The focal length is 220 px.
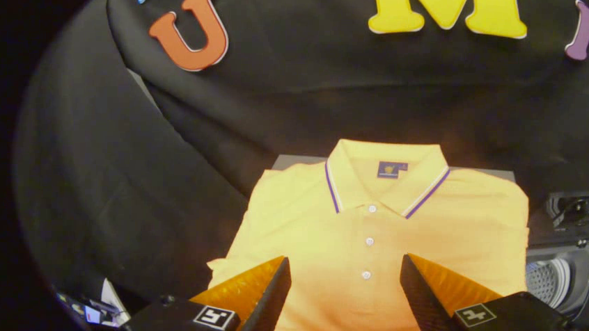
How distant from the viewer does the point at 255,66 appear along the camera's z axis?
579 millimetres

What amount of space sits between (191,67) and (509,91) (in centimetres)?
97.7

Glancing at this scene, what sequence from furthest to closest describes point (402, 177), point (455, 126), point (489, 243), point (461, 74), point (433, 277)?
point (455, 126), point (461, 74), point (402, 177), point (489, 243), point (433, 277)

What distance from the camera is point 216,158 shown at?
3.371 ft

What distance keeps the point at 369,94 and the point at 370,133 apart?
0.159 meters

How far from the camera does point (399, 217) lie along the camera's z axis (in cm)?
21.6

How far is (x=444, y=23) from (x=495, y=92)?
26.8 centimetres

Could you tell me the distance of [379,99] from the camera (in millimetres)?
541

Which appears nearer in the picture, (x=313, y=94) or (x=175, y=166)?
(x=313, y=94)

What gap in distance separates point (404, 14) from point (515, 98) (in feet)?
1.344

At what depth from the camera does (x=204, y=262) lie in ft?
3.171

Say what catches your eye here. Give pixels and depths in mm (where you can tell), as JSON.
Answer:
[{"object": "folded yellow polo shirt", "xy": [376, 231], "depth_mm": 216}, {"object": "grey table", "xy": [291, 160]}, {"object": "washing machine", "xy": [560, 271]}]

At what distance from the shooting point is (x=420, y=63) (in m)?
0.411

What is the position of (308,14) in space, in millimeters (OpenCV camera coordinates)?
(3, -398, 400)

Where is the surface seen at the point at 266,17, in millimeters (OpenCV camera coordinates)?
(-100, -416, 431)

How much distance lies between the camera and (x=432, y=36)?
34.1cm

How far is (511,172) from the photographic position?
0.190 m

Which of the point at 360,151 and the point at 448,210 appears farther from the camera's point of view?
the point at 360,151
